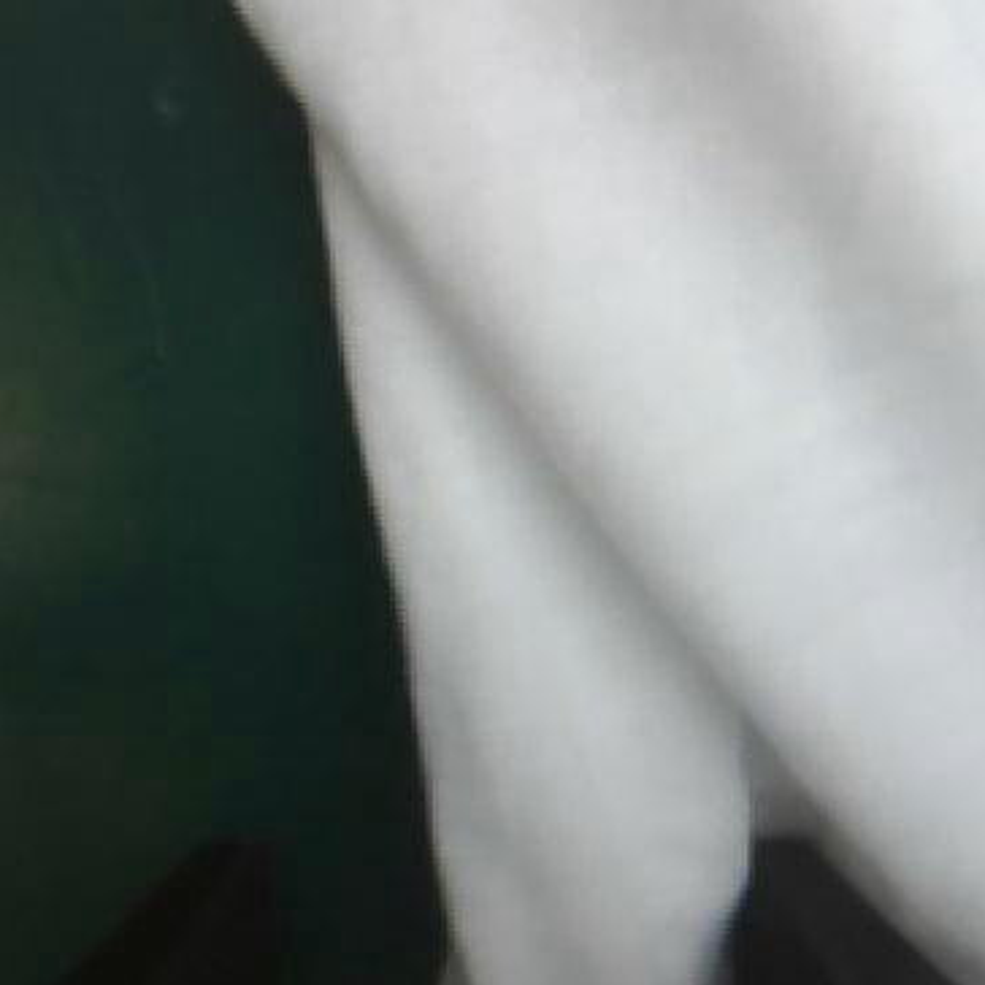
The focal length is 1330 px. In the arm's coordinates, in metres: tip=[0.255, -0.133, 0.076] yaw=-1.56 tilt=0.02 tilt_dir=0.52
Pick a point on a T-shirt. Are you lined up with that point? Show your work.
T-shirt: pixel (867, 488)
Going straight down, the gripper lands at: (521, 934)
Offset right in the image ≈ 0.026 m
Offset up in the image ≈ 0.043 m
Image right, in the arm's axes = (cos(yaw), sin(yaw)) = (cos(-1.56), sin(-1.56)) = (0.011, -1.000)
Image up, in the arm's axes = (-sin(yaw), cos(yaw)) = (1.000, 0.011)
Move = offset right · image right + offset up · image up = 0.026 · (0.011, -1.000) + 0.043 · (1.000, 0.011) = (0.043, -0.026) m
New position = tip + move = (0.255, -0.133) + (0.043, -0.026) = (0.298, -0.159) m
Distance to move = √(0.043² + (-0.026)²) = 0.050 m
Lined up (within 0.02 m)? 0.050 ≥ 0.02, so no
